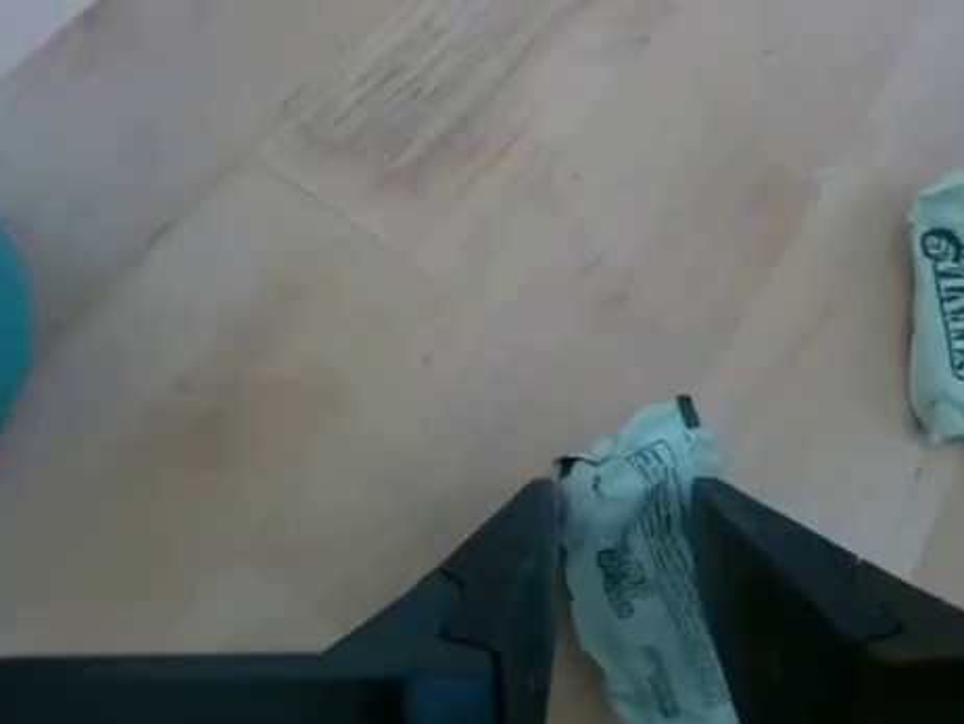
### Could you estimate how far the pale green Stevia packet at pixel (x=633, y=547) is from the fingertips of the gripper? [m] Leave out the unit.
0.015

